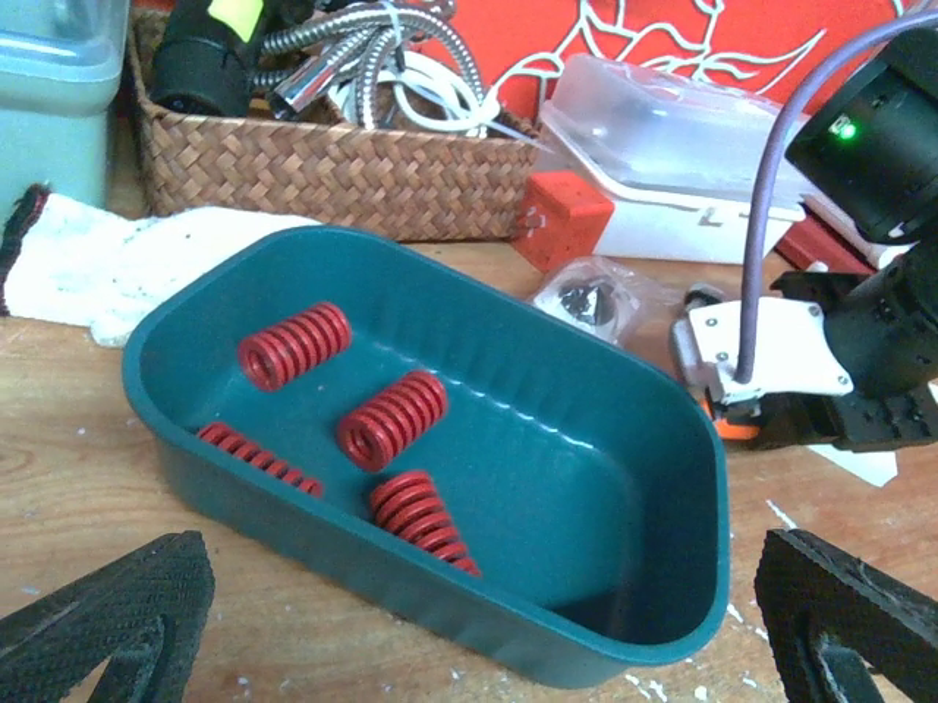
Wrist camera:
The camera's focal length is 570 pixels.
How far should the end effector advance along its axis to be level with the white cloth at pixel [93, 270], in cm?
Estimated 20.6 cm.
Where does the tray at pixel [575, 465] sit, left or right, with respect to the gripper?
Should be right.
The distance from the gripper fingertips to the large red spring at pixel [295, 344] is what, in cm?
The fingertips are 21.1 cm from the large red spring at pixel [295, 344].
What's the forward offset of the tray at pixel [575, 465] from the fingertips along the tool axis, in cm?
That'd be 19.0 cm.
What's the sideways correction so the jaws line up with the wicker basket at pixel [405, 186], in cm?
Should be 5.4 cm to the left.
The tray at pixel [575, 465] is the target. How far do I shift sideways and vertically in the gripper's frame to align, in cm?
To center the tray at pixel [575, 465] on the tool axis, the gripper moves 5.1 cm to the right and 11.9 cm down.
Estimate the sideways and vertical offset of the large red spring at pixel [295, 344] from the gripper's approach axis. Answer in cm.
The sideways and vertical offset from the gripper's axis to the large red spring at pixel [295, 344] is 9.3 cm to the left and 4.4 cm down.
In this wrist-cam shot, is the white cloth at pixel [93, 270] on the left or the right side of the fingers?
Going by the photo, left.
